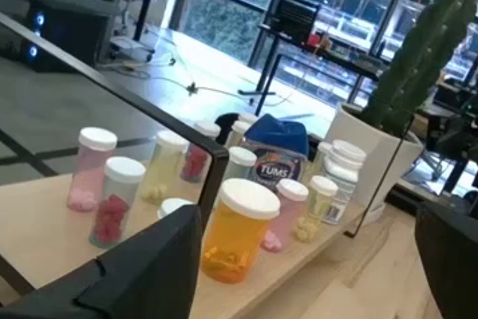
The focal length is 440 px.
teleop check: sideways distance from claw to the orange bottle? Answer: Left: 3.4 centimeters.
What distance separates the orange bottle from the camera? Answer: 30.6 centimeters.
